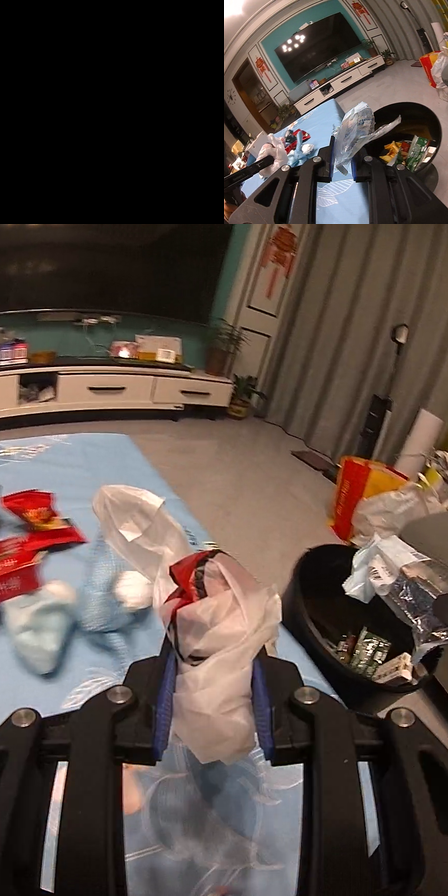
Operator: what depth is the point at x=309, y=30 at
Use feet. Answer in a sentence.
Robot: The point at x=309, y=30 sits 5.5 feet from the camera.
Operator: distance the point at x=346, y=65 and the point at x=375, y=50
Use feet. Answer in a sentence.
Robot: Taking depth into account, the point at x=346, y=65 and the point at x=375, y=50 are 2.5 feet apart.
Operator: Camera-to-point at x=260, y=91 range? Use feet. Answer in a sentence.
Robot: The distance from the camera to the point at x=260, y=91 is 11.7 feet.
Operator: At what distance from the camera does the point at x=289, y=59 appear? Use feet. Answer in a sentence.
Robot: The distance between the lens and the point at x=289, y=59 is 6.2 feet.
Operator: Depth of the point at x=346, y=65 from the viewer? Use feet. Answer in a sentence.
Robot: From the viewpoint of this photo, the point at x=346, y=65 is 6.8 feet away.
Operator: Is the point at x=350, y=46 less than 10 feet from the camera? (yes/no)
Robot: Yes
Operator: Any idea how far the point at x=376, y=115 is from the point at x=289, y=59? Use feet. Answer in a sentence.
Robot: Between the point at x=376, y=115 and the point at x=289, y=59, the distance is 7.4 feet.
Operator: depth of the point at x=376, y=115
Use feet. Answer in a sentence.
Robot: The point at x=376, y=115 lies at roughly 1.0 feet from the camera.
